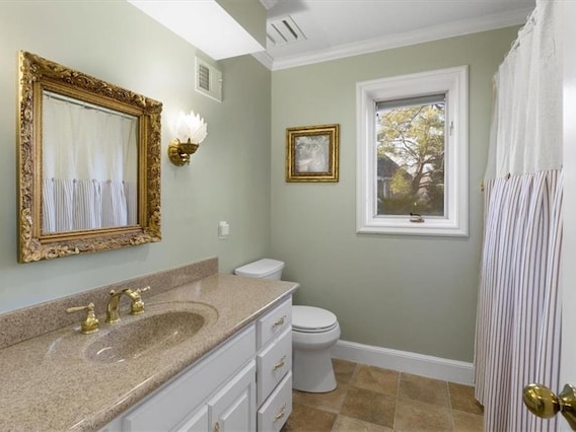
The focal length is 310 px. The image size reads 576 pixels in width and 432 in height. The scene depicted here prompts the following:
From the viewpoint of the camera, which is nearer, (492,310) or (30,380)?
(30,380)

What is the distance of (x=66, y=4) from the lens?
3.73 ft

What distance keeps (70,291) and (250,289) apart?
76 cm

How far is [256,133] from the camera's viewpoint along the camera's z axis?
240 cm

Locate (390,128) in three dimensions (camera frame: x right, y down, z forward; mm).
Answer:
(820, -697, 2449)

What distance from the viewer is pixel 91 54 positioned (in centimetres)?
122

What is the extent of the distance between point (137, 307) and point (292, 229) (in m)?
1.49

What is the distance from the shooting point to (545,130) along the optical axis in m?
1.15

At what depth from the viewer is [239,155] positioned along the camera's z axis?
2180 millimetres

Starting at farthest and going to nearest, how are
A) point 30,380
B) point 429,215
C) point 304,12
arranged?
point 429,215 → point 304,12 → point 30,380

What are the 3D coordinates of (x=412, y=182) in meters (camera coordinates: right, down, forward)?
(0.96, -0.26, 2.39)

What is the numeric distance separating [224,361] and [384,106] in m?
2.19

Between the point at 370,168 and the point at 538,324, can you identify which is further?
the point at 370,168

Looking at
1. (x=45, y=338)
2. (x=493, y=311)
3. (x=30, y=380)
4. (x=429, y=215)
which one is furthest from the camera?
(x=429, y=215)

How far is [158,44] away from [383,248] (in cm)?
191

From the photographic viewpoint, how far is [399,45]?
7.27 ft

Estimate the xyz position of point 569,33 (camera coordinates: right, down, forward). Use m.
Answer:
(0.53, -0.34, 0.58)

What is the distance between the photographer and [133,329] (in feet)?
3.94

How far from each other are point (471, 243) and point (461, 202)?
287 millimetres

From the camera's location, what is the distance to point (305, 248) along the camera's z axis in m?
2.55

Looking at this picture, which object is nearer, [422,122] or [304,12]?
[304,12]

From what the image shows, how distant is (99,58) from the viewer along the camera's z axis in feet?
4.12

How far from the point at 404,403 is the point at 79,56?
2.46 m
